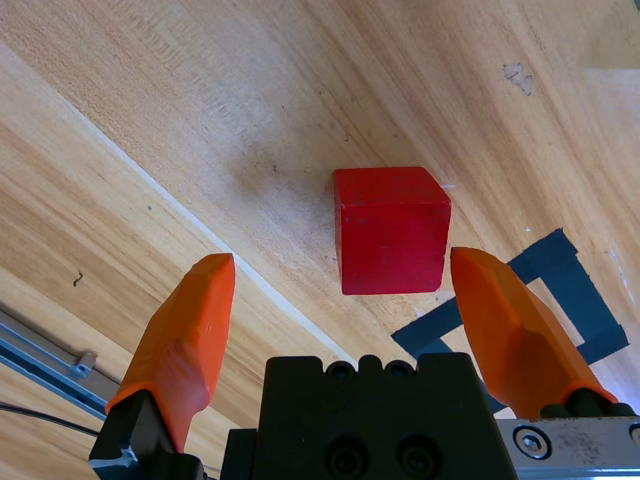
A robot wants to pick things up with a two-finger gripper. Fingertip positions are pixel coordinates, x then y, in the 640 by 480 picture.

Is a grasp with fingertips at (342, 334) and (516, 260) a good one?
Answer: No

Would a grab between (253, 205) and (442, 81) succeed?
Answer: No

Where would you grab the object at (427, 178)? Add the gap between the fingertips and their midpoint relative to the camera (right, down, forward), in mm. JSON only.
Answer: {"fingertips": [[311, 224], [456, 219]], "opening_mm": 63, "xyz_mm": [28, -9, 169]}

